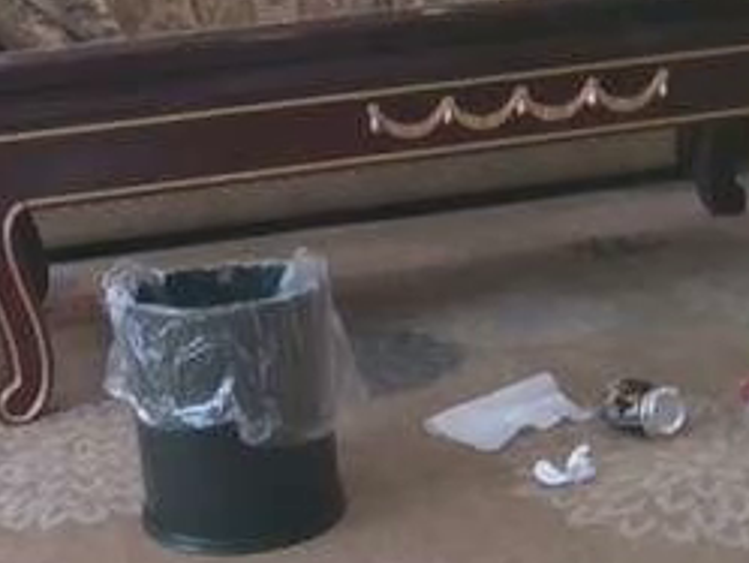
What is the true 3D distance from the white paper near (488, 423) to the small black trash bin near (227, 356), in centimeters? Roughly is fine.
47 cm.
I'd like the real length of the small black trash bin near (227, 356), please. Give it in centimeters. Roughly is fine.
32 cm.
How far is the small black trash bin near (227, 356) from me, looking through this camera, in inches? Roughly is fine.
46 in.
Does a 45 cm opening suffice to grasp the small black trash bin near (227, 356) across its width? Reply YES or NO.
YES.
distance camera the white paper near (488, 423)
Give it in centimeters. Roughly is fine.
149 cm.
